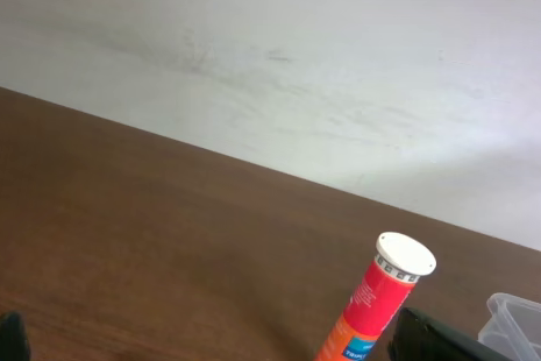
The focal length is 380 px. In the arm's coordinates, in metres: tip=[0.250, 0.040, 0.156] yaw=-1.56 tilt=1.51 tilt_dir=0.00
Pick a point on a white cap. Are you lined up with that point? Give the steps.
White cap: at (403, 252)
Where the gripper would land if lowered vertically: below the image
Offset right in the image ~ 0.118 m
Offset up in the image ~ 0.105 m
Image right, in the arm's axes = (cos(yaw), sin(yaw)) = (cos(-1.56), sin(-1.56)) = (0.011, -1.000)
Image up, in the arm's axes = (-sin(yaw), cos(yaw)) = (1.000, 0.011)
Move = offset right * image right + offset up * image up = 0.118 * (0.011, -1.000) + 0.105 * (1.000, 0.011) = (0.106, -0.117) m
New position = tip + move = (0.250, 0.040) + (0.106, -0.117) = (0.356, -0.077) m
Distance to move = sqrt(0.106**2 + (-0.117)**2) = 0.158 m
Lined up (within 0.02 m)? 0.158 >= 0.02, so no
